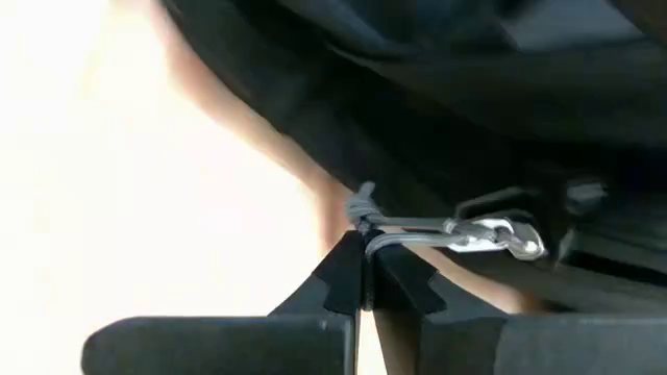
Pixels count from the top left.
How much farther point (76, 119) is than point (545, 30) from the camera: 6 cm.
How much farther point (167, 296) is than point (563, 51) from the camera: 4 cm.
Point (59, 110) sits 17 cm from the camera.
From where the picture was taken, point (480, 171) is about 15 cm away.
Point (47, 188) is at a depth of 15 cm.
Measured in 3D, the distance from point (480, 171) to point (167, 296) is 15 cm.
